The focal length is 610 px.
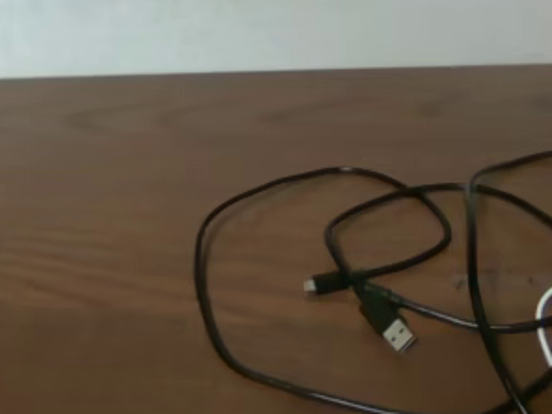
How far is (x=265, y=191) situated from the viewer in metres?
0.450

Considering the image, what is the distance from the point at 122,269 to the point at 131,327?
5.5 centimetres

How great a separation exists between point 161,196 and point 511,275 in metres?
0.252

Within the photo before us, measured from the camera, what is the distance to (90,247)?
421 millimetres

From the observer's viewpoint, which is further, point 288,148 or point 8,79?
point 8,79

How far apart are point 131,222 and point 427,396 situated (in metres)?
0.241

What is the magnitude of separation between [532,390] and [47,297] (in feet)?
0.922

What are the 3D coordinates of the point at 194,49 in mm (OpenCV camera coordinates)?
(-87, -169, 638)

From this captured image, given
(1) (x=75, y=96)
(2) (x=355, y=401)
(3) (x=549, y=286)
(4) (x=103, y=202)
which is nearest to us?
(2) (x=355, y=401)

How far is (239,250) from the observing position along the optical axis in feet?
1.301

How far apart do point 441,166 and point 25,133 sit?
1.293 ft

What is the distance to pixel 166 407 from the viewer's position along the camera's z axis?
0.306m

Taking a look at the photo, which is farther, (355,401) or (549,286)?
(549,286)

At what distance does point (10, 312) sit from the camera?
37.7 cm

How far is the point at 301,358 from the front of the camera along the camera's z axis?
0.319m

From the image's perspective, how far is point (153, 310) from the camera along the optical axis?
36.3 cm

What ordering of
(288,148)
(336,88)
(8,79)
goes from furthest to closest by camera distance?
(8,79)
(336,88)
(288,148)

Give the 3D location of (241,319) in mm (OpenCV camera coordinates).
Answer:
(-20, 63, 347)

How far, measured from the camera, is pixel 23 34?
26.37 inches

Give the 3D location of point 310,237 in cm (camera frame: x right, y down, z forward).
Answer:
(2.2, 1.9, 39.8)

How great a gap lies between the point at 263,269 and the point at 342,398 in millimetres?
107

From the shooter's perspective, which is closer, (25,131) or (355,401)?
(355,401)

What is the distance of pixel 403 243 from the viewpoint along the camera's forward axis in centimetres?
38.3
